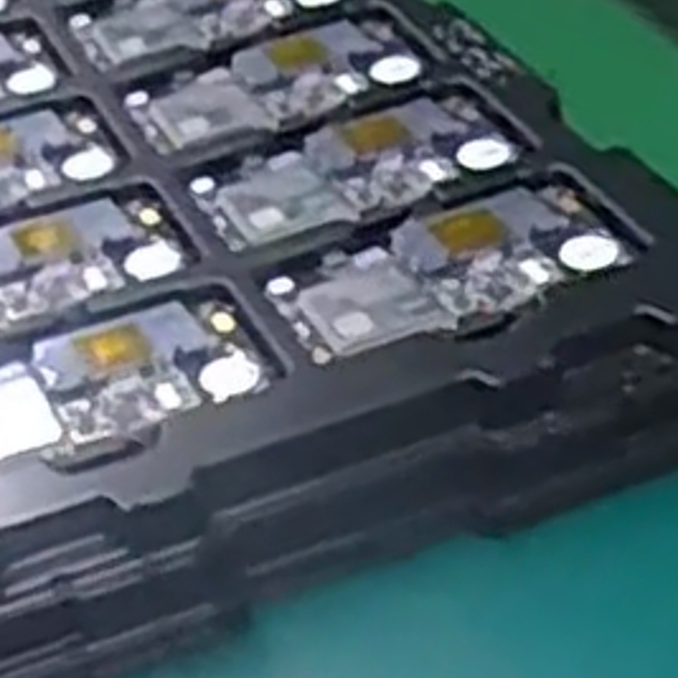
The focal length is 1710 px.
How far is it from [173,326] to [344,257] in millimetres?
75

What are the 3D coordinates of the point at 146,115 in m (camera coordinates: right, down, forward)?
(-0.083, -0.095, 0.747)

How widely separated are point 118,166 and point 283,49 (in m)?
0.108

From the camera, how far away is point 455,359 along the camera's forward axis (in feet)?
1.912

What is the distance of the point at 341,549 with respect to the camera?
0.555 meters

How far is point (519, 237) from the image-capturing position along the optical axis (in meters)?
0.645

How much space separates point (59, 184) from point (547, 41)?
0.744 feet

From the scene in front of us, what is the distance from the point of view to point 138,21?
2.679 feet

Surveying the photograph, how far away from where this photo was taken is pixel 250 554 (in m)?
0.546

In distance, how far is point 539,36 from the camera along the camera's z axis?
77.7 centimetres

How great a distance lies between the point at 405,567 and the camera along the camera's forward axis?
559 mm

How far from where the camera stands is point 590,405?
0.575m

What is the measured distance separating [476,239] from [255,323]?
0.308 ft

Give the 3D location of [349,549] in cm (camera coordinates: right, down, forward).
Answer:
(0.3, 6.9, 55.6)

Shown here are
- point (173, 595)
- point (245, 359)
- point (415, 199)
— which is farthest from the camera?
point (415, 199)

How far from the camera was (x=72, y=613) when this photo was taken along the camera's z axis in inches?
20.74

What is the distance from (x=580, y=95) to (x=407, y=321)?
173 mm

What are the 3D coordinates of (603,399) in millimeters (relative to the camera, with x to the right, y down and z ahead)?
(88, 21, 576)

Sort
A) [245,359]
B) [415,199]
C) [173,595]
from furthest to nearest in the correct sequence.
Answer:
1. [415,199]
2. [245,359]
3. [173,595]

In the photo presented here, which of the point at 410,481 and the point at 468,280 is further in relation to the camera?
the point at 468,280

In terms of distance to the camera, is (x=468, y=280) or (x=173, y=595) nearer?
(x=173, y=595)

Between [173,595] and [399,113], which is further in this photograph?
[399,113]
